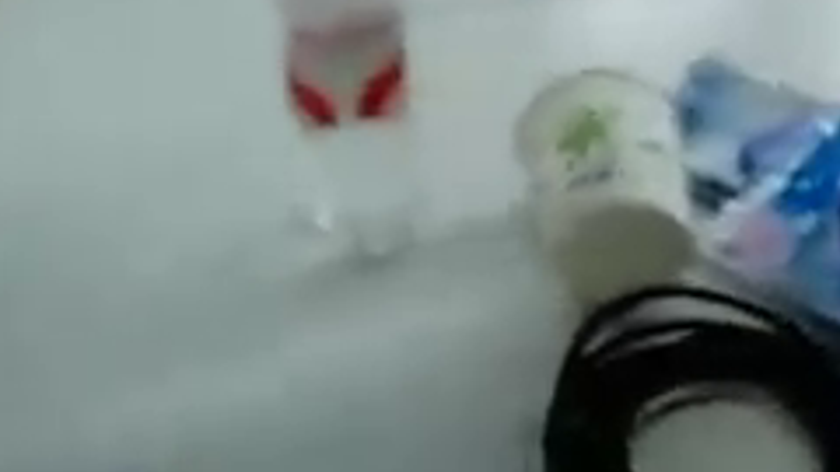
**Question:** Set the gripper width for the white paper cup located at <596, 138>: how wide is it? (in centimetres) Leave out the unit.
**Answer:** 5.7

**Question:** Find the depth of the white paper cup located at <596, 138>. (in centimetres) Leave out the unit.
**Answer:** 28.2

